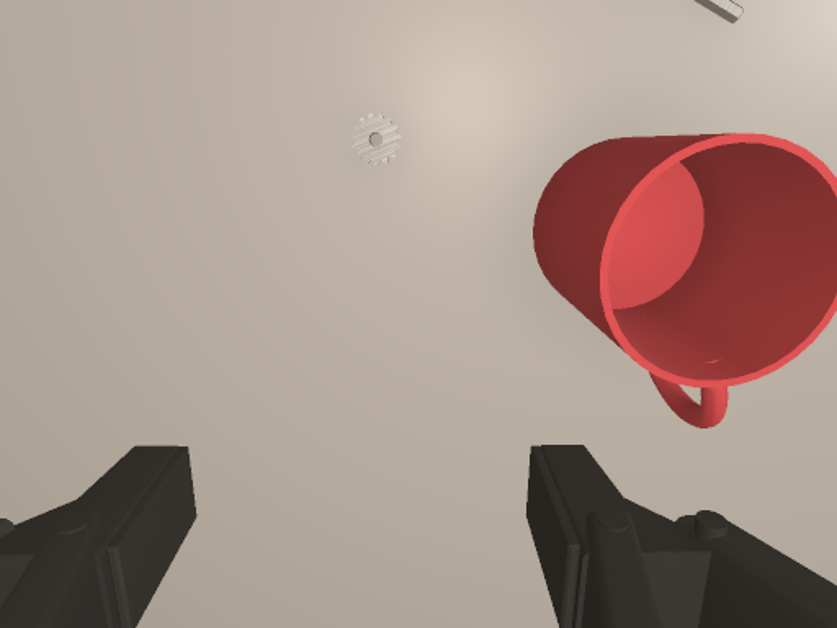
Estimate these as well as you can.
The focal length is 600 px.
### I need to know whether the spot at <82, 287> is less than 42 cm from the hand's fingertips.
yep

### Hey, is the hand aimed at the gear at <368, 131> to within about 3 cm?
nope

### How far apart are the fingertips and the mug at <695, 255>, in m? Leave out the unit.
0.255

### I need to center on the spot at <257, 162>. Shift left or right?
left

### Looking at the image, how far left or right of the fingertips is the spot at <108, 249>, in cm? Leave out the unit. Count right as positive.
-14.3

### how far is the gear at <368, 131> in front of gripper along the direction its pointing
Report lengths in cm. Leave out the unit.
18.3

